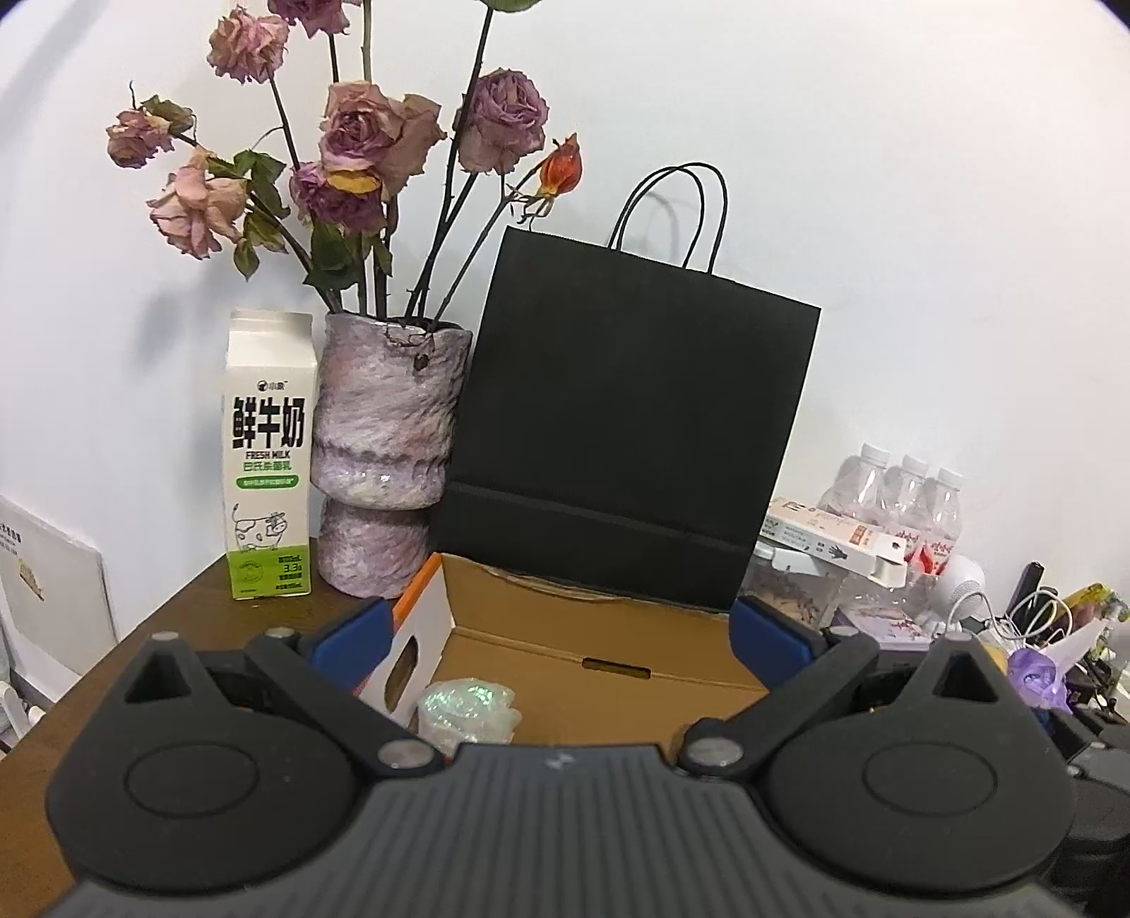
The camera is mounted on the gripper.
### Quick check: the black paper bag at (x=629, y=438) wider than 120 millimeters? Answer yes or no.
Yes

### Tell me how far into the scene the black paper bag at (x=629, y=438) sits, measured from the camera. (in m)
Depth: 0.401 meters.

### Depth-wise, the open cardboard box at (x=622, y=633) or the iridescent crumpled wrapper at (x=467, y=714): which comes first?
The iridescent crumpled wrapper, it seems.

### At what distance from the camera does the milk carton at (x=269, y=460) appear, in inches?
Roughly 14.3 inches from the viewpoint.

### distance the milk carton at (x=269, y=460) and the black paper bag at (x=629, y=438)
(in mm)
It comes to 281 millimeters.

